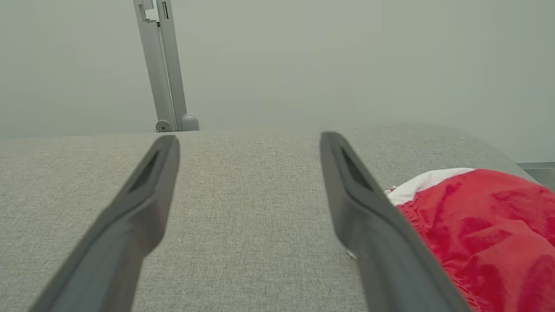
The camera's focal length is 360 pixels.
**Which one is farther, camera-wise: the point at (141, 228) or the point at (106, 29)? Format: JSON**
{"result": "point at (106, 29)"}

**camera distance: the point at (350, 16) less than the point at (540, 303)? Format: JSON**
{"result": false}

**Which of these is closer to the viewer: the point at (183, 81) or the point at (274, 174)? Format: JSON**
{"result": "point at (274, 174)"}

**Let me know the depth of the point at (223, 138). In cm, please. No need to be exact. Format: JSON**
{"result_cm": 48}

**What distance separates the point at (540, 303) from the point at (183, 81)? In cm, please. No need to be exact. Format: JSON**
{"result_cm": 70}

